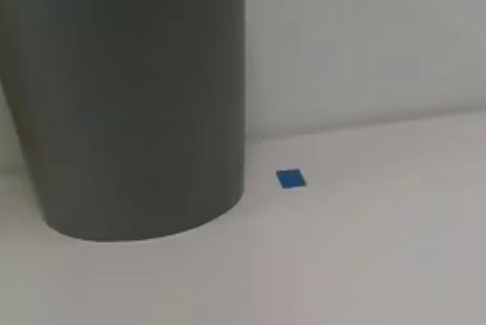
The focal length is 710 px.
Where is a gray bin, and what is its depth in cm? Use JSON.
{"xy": [117, 42], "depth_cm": 41.9}
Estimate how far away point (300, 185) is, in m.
0.534
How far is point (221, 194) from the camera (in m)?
0.496
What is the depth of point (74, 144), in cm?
45.6
